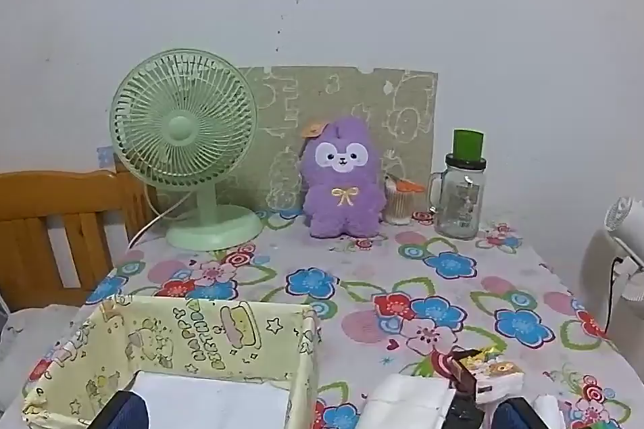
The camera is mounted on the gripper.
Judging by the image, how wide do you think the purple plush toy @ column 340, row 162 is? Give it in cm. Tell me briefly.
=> Best guess: 13.4 cm.
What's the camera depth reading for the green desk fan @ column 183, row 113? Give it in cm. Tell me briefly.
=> Close to 51.6 cm.
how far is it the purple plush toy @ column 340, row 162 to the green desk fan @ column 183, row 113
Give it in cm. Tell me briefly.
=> I get 28.2 cm.
